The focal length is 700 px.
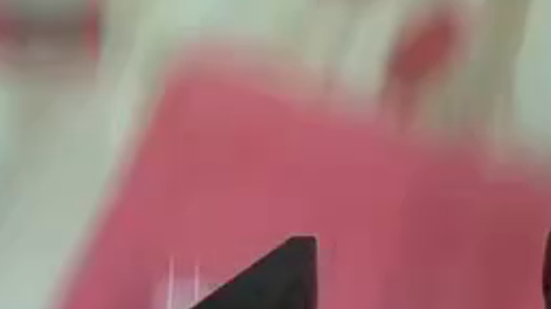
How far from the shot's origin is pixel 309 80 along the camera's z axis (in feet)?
1.43

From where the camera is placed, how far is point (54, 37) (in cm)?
42.8

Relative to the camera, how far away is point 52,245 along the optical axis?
38.1 cm

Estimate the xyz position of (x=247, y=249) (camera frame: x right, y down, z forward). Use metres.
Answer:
(-0.014, 0.052, 0.388)

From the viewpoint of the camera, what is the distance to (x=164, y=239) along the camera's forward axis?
1.268ft

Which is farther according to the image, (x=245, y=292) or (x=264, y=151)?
(x=264, y=151)

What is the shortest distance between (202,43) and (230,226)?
4.66 inches

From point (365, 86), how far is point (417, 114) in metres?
0.04

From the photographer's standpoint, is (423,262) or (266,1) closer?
(423,262)

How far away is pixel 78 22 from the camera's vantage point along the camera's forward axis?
0.43 metres

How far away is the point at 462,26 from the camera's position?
18.33 inches

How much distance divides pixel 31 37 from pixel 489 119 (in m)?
0.28

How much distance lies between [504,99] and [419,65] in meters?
0.06

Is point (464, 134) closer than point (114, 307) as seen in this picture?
No

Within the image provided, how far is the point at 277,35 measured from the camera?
0.45 meters

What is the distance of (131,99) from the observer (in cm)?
41.8

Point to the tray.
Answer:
[329,288]

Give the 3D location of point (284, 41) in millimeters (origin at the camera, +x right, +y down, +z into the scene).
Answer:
(7, -72, 445)
